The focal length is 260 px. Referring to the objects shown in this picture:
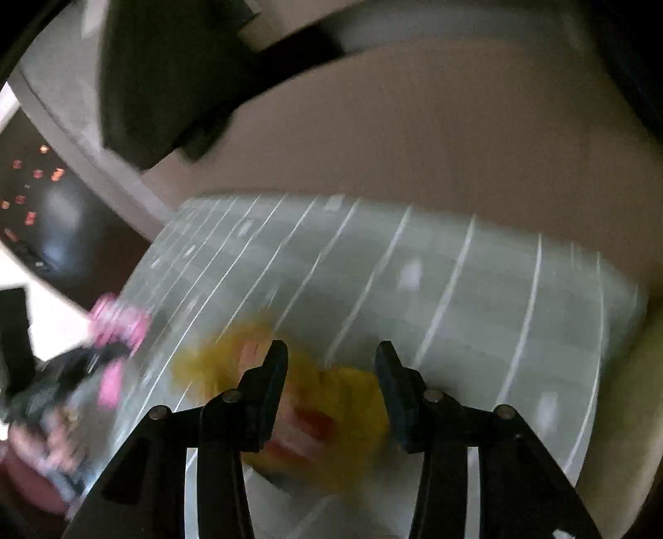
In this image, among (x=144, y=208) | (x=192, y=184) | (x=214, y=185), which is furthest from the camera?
(x=144, y=208)

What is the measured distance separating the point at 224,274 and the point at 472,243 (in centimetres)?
21.7

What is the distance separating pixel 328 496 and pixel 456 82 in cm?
21.3

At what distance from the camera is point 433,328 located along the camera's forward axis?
126 millimetres

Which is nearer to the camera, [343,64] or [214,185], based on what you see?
[343,64]

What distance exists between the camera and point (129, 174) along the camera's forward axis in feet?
1.911

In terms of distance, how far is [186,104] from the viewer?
164 millimetres

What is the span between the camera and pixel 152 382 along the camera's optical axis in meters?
0.205

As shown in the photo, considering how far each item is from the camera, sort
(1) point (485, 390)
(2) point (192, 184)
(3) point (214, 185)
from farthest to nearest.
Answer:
(2) point (192, 184), (3) point (214, 185), (1) point (485, 390)

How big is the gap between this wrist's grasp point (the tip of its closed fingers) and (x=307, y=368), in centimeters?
1.9

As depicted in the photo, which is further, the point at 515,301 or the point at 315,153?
the point at 315,153

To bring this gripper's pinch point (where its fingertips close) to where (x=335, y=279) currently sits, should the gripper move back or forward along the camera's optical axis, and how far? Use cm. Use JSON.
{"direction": "forward", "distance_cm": 4.3}

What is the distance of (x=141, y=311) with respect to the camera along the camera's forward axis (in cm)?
29.6

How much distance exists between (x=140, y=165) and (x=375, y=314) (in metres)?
0.686

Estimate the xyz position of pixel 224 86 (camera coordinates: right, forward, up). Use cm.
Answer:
(-8.0, 13.7, 14.6)

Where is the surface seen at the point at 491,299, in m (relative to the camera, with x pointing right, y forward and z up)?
(0.085, 0.118, -0.009)

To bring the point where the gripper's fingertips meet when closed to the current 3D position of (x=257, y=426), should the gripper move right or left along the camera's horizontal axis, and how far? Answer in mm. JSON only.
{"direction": "left", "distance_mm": 25}

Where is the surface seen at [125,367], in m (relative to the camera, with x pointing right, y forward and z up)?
(-0.276, 0.245, -0.115)

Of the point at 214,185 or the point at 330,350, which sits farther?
the point at 214,185

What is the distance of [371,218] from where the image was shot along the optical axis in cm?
18.9

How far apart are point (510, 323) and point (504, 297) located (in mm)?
15

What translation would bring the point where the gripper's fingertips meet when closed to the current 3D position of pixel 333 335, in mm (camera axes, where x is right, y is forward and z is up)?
(0, 22, 5)

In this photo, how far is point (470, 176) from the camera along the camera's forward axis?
12.5 centimetres

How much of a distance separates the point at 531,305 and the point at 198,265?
315mm

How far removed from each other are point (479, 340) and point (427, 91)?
128 mm

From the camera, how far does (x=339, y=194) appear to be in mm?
217

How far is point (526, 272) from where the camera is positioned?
0.113 meters
